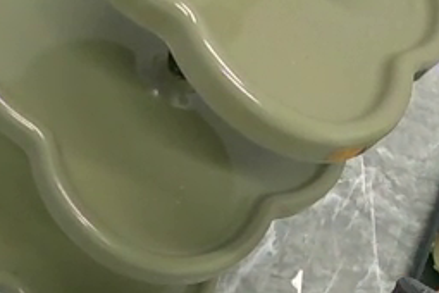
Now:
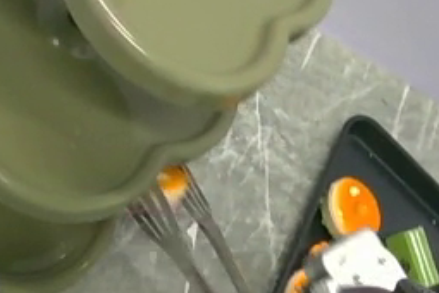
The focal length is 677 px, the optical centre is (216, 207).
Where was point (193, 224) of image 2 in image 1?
[298, 275]
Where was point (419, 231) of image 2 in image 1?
out of view
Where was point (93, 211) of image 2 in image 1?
[199, 271]
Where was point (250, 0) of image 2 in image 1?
[368, 38]
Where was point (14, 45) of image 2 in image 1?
[114, 98]
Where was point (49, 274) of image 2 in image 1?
out of view
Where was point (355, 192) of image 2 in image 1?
out of view
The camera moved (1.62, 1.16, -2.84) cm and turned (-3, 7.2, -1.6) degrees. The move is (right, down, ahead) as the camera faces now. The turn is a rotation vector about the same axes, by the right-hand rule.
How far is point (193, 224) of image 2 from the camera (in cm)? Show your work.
Match in image 1: (298, 275)
Lens distortion: small
Without the rotation = (298, 275) rotated by (3, -7.2, 1.6) degrees = (211, 240)
Shift in x = 211 − 193 = 18 px
Pixels from centre = 211 − 216 = -5 px
Depth = (focal length × move right − pixels from centre × move ahead) / shift = (677 × 1.62 − (-5) × (-2.84)) / 18 = (1096.74 − 14.2) / 18 = 1082.54 / 18 = 60.1 cm
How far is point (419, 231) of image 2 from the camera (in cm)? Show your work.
Match in image 1: out of view, so can't triangulate
Estimated depth ≈ 73.5 cm
